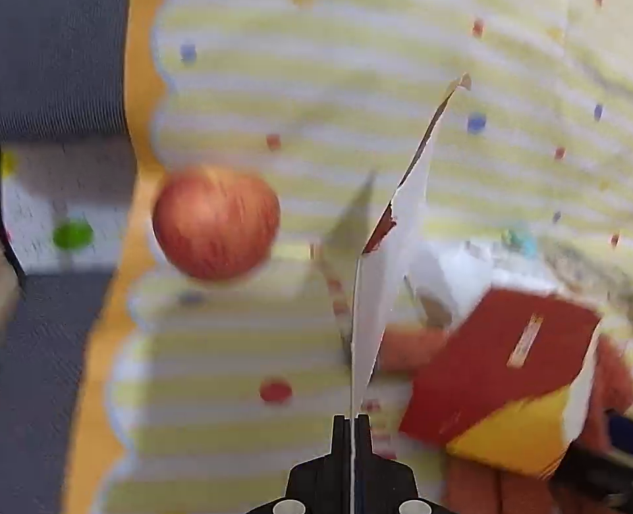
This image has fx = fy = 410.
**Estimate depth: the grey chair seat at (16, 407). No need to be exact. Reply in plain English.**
Roughly 153 millimetres from the viewpoint.

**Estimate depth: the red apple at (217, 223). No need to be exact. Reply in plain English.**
Roughly 216 millimetres from the viewpoint.

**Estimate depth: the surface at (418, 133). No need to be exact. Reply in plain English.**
Roughly 263 millimetres from the viewpoint.

